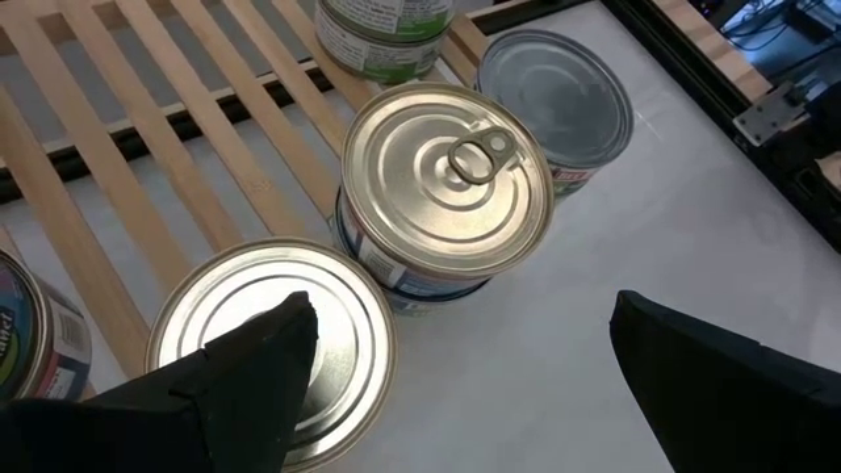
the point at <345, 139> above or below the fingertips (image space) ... above
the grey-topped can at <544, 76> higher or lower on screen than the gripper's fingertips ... higher
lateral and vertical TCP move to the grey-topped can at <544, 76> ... right 5.2 centimetres, up 6.0 centimetres
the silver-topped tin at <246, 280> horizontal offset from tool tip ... left 7.7 centimetres
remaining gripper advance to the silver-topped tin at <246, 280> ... 4.8 centimetres
